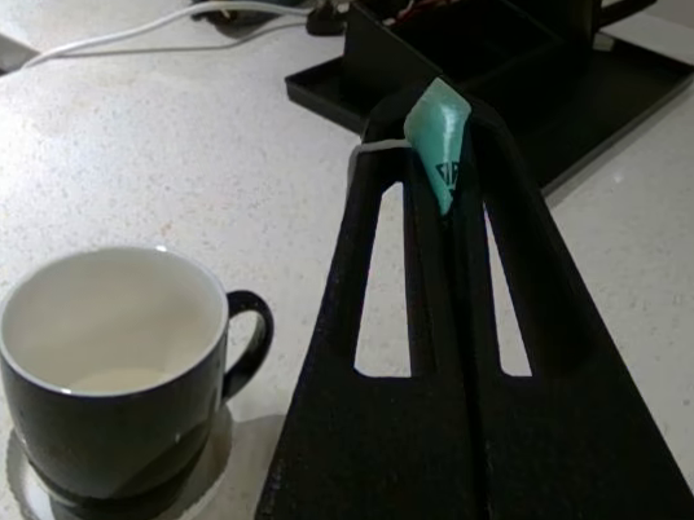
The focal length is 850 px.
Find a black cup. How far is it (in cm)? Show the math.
Position in the image: (137, 396)
Edge pixels: (40, 478), (181, 256)
Apparent span = √((181 − 40)² + (478 − 256)²) = 263 px
Real span ≈ 10.6 cm
Depth = focal length × real span / apparent span = 850 × 10.6 / 263 = 34.3 cm
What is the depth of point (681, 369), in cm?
50.0
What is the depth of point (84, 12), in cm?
83.6
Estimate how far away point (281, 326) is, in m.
0.49
